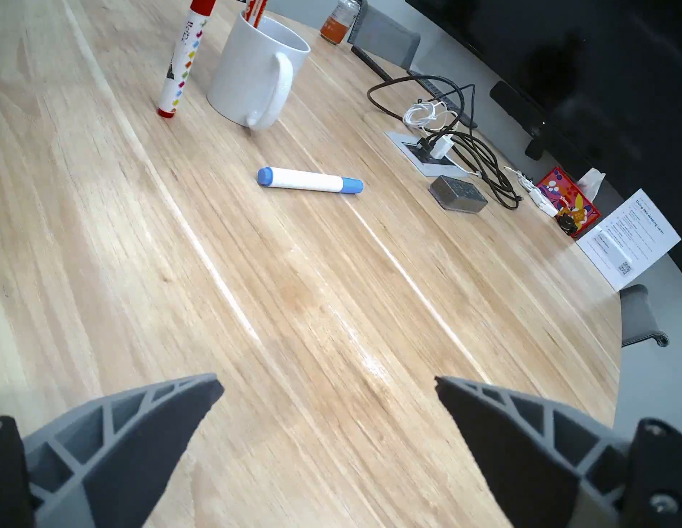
- Depth estimate for the surface at (154, 460), please.
- Approx. 7.1 cm
- distance from camera to the surface at (125, 474)?
- Approx. 6.0 cm
- In this picture, how far from the camera is the surface at (319, 476)?
- Approx. 18.4 cm
- What is the depth value of the surface at (276, 213)?
- Approx. 31.4 cm
- How far is the surface at (154, 460) to the surface at (125, 474)?
- Approx. 1.1 cm
- The surface at (511, 34) or the surface at (470, 412), which one's closer?
- The surface at (470, 412)
- Please determine how far apart the surface at (276, 213) and the surface at (319, 476) are.
- Approx. 21.6 cm
- Estimate the camera's range to the surface at (224, 354).
- Approx. 20.0 cm
